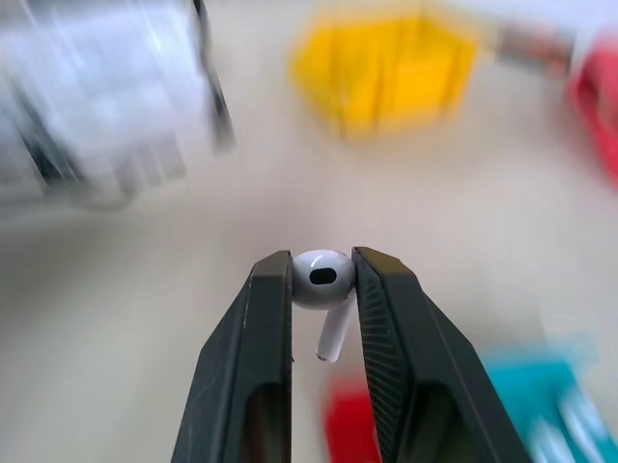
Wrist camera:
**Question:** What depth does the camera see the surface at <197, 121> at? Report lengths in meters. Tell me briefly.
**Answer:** The distance from the camera to the surface at <197, 121> is 0.124 m.

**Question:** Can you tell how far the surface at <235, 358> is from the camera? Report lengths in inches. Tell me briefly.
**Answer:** The surface at <235, 358> is at a depth of 2.4 in.

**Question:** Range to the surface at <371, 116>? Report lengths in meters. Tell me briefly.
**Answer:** The camera sees the surface at <371, 116> at a depth of 0.374 m.

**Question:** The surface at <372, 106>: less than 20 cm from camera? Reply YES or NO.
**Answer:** NO.

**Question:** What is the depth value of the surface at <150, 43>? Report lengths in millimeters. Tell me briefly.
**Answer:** The camera is separated from the surface at <150, 43> by 114 mm.

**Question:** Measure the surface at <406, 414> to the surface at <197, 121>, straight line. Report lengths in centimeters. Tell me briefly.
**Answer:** distance from the surface at <406, 414> to the surface at <197, 121> is roughly 10.4 cm

